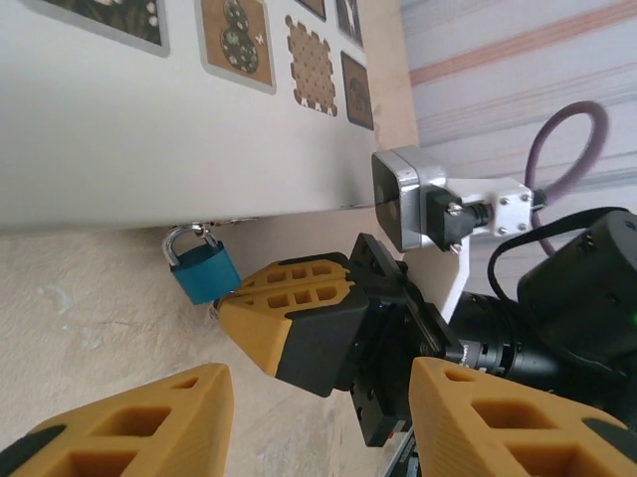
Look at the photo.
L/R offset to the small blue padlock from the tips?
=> Around 4.8 centimetres left.
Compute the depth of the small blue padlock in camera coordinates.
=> The depth is 16.6 centimetres.
